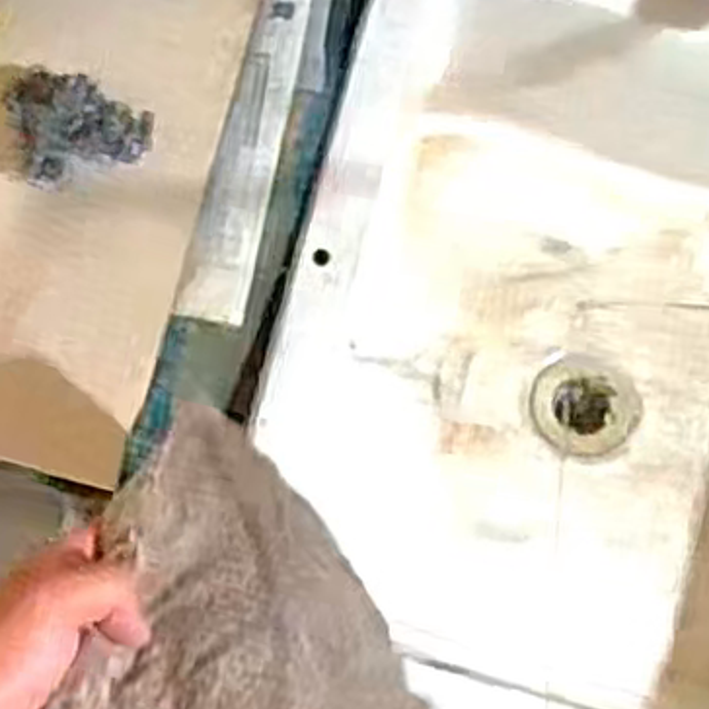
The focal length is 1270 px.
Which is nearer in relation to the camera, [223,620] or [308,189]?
[223,620]

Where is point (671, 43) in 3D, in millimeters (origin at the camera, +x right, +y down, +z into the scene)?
(191, -189, 800)

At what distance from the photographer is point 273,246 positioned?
2.260ft

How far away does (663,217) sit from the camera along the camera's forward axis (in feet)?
3.078

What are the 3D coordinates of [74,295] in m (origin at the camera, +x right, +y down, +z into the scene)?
(-0.141, -0.030, 0.628)

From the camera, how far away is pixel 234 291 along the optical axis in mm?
661

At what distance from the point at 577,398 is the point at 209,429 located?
1.370ft

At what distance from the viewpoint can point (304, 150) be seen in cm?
70.7

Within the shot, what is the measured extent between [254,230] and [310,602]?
246 millimetres

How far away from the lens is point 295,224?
2.337ft

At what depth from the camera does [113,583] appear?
1.500ft

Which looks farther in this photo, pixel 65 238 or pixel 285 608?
pixel 65 238

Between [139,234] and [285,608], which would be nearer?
[285,608]

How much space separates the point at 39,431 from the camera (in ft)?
2.076

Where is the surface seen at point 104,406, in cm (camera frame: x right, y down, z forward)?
(-12.6, 2.6, 63.0)

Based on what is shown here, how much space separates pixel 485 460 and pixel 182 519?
430mm

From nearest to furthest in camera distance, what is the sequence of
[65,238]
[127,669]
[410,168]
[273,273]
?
1. [127,669]
2. [65,238]
3. [273,273]
4. [410,168]

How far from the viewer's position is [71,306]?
2.058 ft

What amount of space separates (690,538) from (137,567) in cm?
50.9

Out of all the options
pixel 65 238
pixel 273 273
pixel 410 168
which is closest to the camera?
pixel 65 238

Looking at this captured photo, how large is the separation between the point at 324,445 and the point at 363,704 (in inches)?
15.80

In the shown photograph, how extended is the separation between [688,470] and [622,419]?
54mm

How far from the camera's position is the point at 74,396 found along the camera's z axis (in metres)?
0.627
